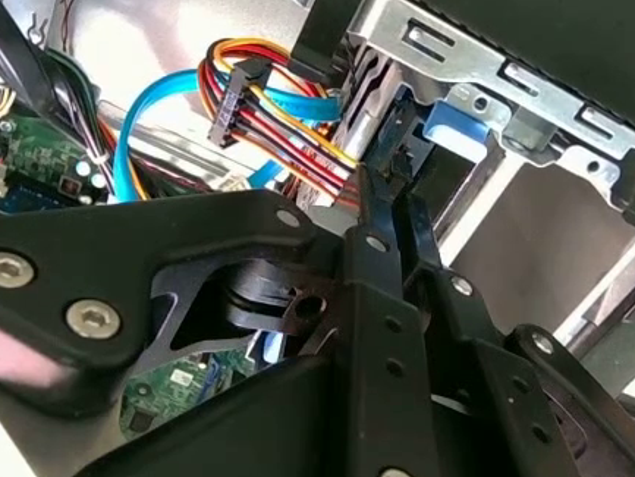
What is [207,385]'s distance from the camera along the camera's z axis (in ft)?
1.247

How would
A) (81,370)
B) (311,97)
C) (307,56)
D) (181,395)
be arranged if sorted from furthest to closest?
1. (181,395)
2. (311,97)
3. (307,56)
4. (81,370)

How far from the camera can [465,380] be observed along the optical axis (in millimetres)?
98

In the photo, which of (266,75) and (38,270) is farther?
(266,75)

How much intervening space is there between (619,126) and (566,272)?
0.281 ft

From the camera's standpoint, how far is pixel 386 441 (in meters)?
0.069

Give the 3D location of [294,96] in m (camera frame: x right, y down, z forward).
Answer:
(-0.007, -0.046, 0.190)

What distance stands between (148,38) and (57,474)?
27.2cm

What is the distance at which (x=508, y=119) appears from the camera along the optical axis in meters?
0.145

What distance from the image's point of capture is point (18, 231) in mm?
78

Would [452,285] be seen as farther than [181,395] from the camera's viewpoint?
No

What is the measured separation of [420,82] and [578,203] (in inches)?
4.13

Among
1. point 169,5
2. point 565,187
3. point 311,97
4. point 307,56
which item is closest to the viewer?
point 307,56

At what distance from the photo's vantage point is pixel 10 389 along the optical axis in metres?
0.069

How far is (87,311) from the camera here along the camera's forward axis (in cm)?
7.2

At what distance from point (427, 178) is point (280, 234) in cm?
6.9

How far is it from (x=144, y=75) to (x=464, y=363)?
0.260 metres

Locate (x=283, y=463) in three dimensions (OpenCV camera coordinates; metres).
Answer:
(-0.004, 0.027, 0.069)

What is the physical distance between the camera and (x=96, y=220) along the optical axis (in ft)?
0.284

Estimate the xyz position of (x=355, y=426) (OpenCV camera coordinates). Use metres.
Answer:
(0.005, 0.023, 0.070)

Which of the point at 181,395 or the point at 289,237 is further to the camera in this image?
the point at 181,395

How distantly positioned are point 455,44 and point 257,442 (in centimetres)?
9.6

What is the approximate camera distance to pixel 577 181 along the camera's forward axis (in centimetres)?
22.7
